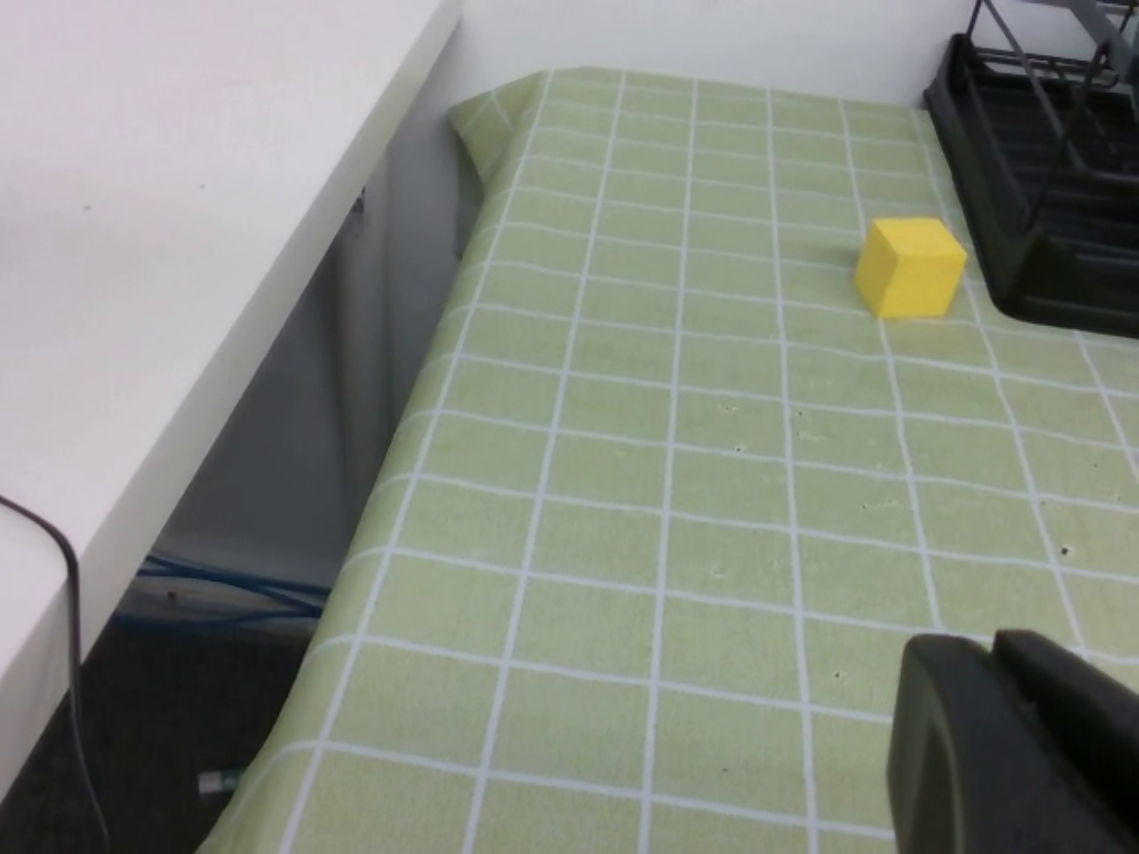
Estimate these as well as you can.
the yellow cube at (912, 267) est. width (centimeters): 5.3
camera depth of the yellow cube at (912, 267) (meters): 0.526
